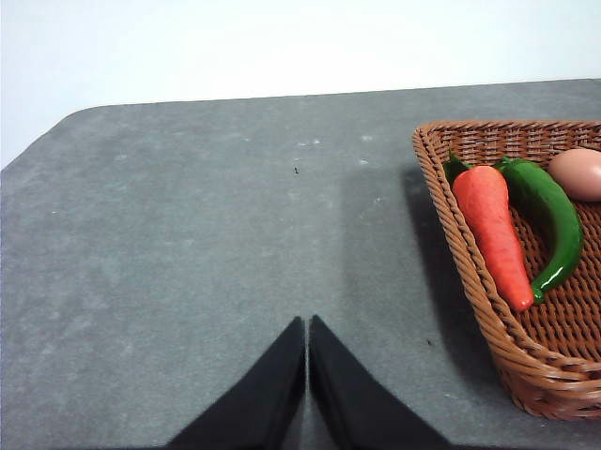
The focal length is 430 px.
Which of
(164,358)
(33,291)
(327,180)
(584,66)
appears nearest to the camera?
(164,358)

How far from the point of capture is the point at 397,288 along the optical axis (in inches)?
12.23

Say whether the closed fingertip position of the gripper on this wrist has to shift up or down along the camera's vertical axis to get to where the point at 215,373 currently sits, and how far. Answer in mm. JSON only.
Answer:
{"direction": "down", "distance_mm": 59}

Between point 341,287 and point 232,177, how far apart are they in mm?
214

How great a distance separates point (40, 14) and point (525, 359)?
0.757 meters

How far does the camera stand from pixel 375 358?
0.259 meters

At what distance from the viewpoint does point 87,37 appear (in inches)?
25.65

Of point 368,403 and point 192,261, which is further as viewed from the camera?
point 192,261

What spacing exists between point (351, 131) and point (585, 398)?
17.41 inches

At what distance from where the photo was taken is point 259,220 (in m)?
0.395

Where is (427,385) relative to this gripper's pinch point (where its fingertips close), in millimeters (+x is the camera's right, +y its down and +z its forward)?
(67, 61, 119)

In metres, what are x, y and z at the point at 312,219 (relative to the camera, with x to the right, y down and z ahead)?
(0.004, -0.005, 0.393)

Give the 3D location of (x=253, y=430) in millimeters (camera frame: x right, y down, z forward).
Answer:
(-9, 34, 70)

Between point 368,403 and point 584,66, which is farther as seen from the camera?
point 584,66

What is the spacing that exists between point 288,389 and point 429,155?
0.981 ft

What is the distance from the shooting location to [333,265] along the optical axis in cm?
33.5

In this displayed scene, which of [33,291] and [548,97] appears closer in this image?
[33,291]

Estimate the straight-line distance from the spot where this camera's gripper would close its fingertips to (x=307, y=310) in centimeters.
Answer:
17.4

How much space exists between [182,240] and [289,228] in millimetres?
94

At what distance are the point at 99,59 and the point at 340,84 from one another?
38.4cm

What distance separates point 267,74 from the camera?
2.293 feet

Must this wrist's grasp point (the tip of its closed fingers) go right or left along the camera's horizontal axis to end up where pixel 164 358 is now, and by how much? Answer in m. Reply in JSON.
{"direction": "left", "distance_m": 0.090}

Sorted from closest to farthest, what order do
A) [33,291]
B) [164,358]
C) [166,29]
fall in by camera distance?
[164,358], [33,291], [166,29]

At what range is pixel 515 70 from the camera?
722 mm

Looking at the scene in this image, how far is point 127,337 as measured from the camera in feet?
0.926

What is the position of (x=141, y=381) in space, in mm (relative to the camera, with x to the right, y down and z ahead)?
(-98, 92, 253)

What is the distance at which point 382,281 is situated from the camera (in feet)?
1.041
